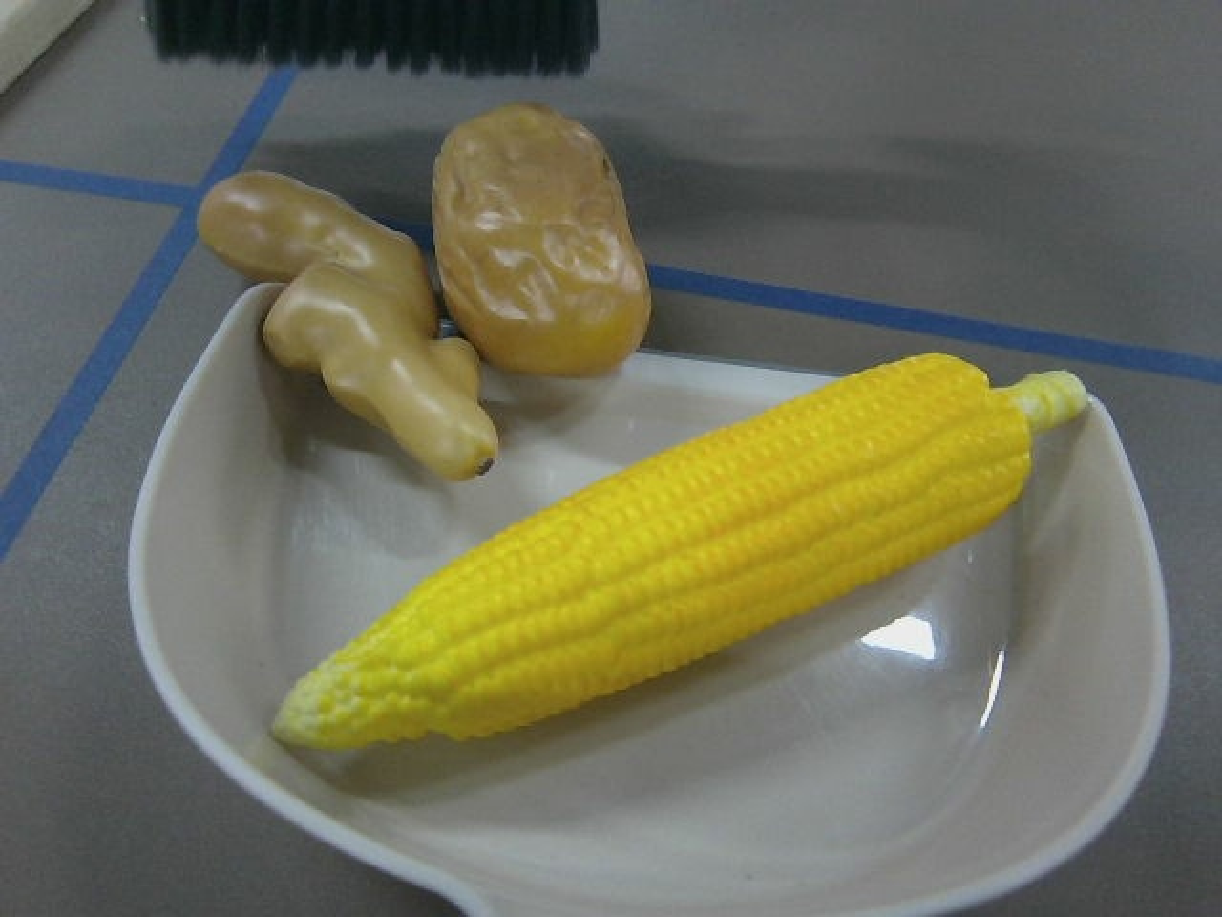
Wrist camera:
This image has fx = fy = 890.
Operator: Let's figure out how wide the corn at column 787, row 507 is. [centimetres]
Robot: I'd estimate 4.5 centimetres.
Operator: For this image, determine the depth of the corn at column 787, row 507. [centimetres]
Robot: Depth: 19.4 centimetres.
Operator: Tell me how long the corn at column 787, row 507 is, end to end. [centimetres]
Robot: 21.1 centimetres end to end.
